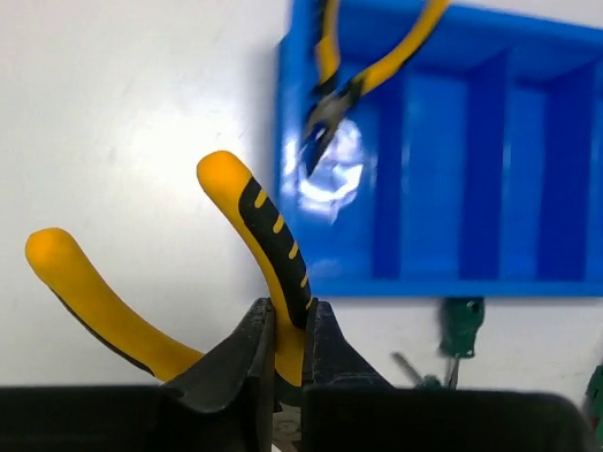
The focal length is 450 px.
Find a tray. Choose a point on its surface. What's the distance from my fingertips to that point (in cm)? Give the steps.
Where the fingertips would meet: at (294, 311), depth ≈ 14.9 cm
Tray: at (451, 188), depth ≈ 39.1 cm
Forward = object depth - fingertip depth = 39.1 - 14.9 = 24.2 cm
Right of the fingertips ≈ 12.7 cm
Down from the fingertips ≈ -8.0 cm
Straight-line distance = √(forward² + right² + down²) = √(24.2² + 12.7² + (-8.0)²) = 28.5 cm
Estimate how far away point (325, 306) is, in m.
0.137
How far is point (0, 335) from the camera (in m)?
0.321
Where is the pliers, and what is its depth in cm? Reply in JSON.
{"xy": [336, 101], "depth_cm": 31.5}
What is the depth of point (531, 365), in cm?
42.8
